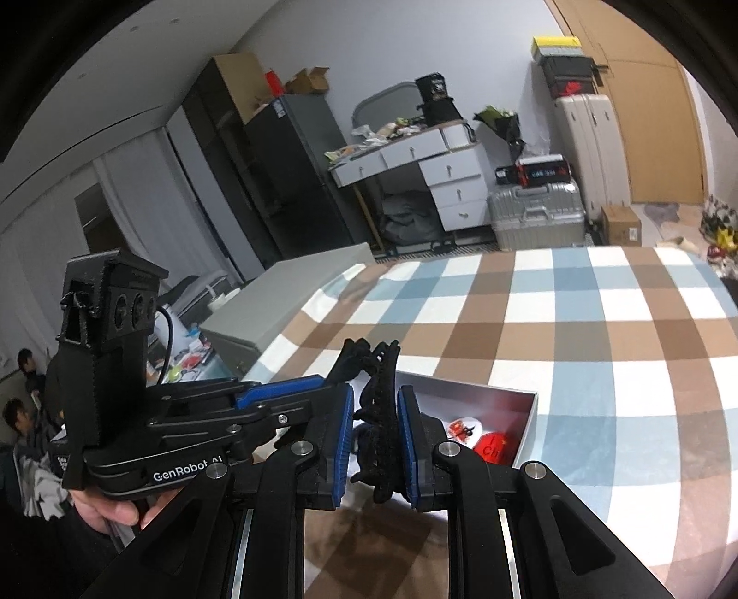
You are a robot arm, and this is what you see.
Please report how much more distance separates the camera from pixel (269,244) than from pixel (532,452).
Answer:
2.40 m
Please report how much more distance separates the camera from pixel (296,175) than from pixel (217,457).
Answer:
1.74 m
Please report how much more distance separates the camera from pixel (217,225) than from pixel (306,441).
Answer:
2.64 m
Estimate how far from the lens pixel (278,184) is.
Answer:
1.98 m
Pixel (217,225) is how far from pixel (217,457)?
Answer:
3.33 m
